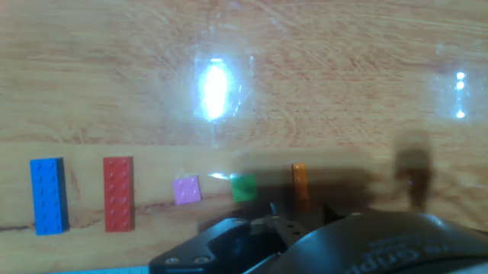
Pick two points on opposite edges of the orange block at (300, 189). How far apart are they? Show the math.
Actual size ≈ 3.5 cm
Endpoints: (298, 163), (303, 212)
Size in the image = √((303 − 298)² + (212 − 163)²) = 49 px
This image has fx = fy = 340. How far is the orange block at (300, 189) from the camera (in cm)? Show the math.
Depth = focal length × actual size ÷ size in the image = 340 × 3.5 ÷ 49 = 24.3 cm
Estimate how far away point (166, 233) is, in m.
0.234
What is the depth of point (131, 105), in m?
0.231
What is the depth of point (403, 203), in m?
0.243
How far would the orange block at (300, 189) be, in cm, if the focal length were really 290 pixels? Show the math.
Depth = focal length × actual size ÷ size in the image = 290 × 3.5 ÷ 49 = 20.7 cm
